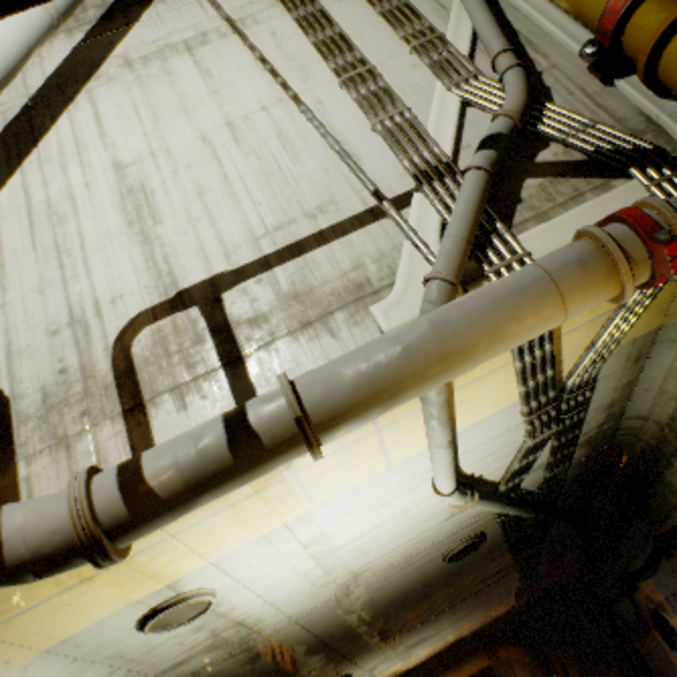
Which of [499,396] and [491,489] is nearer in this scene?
[499,396]

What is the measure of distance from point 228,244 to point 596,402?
540 cm

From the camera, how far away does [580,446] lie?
9.99m

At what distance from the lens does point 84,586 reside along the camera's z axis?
624 cm

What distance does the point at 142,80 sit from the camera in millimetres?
7588

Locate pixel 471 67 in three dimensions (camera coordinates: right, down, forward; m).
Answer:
(1.42, -2.89, 6.51)

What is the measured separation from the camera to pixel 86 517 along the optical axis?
4311 mm

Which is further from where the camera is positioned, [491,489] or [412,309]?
[491,489]

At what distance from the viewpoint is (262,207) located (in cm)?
622

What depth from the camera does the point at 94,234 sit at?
642cm

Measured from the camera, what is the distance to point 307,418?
4.47 m

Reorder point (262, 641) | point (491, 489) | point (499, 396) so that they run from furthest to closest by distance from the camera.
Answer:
point (262, 641), point (491, 489), point (499, 396)

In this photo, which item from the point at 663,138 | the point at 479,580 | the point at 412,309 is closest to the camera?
the point at 412,309

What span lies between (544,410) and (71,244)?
5.34m

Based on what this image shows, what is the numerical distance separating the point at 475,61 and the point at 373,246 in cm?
272

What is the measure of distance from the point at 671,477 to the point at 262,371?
25.0 feet

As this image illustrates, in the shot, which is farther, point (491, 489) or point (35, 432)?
point (491, 489)

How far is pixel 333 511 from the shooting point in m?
7.52

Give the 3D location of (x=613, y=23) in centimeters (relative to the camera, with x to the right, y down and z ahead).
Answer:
(260, -298, 566)

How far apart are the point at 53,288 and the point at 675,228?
5.37m

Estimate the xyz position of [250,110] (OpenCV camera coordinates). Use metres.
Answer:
(-0.98, -2.56, 6.97)

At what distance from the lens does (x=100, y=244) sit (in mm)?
6339

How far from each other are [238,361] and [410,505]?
13.3 feet
